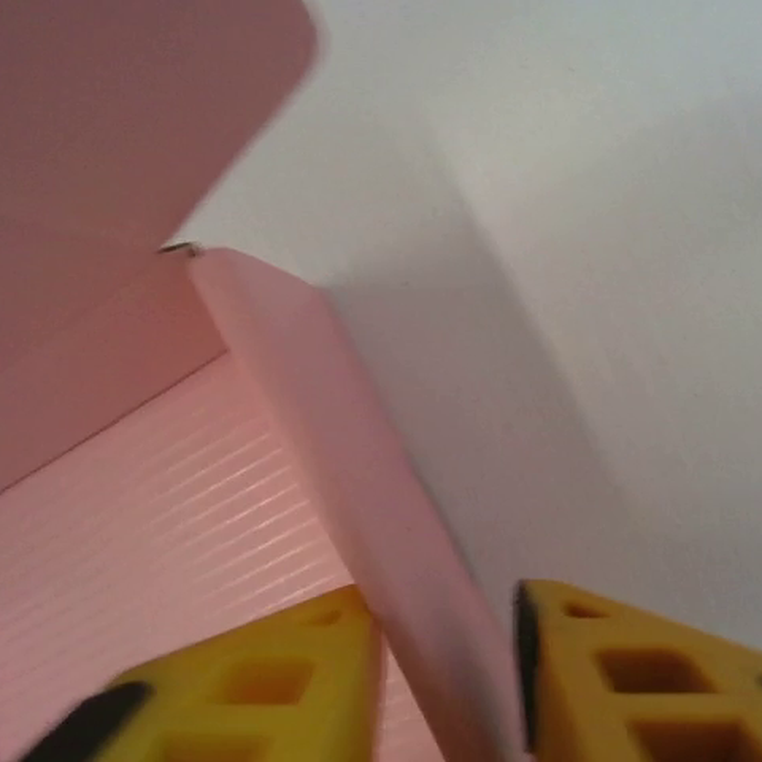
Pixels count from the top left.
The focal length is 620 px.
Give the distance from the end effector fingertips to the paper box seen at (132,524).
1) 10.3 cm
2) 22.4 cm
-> 1
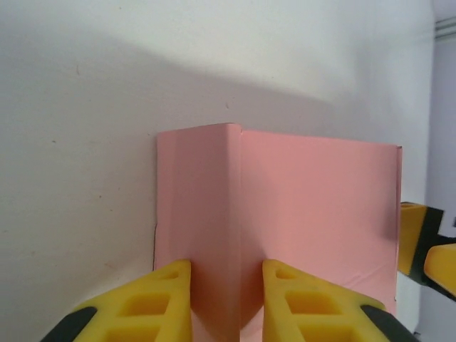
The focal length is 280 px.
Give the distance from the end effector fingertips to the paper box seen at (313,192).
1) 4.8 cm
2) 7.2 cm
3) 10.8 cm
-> 1
